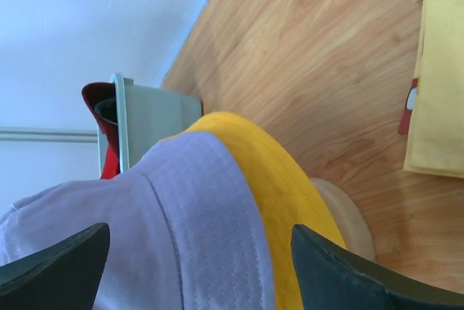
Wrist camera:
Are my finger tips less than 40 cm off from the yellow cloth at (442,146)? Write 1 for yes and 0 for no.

1

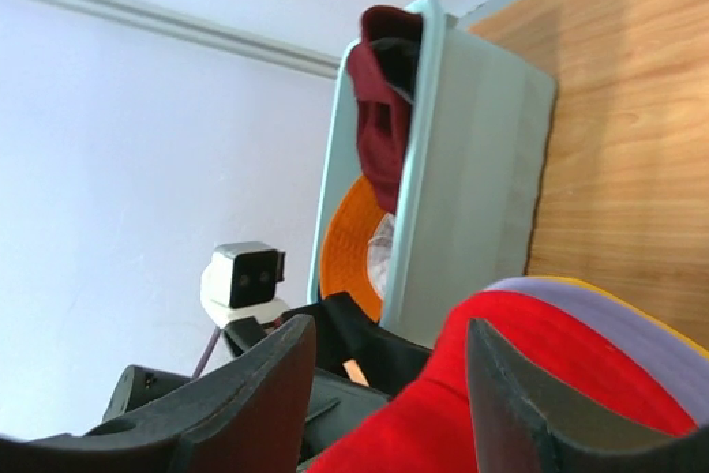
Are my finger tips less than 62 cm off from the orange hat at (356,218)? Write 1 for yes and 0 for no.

1

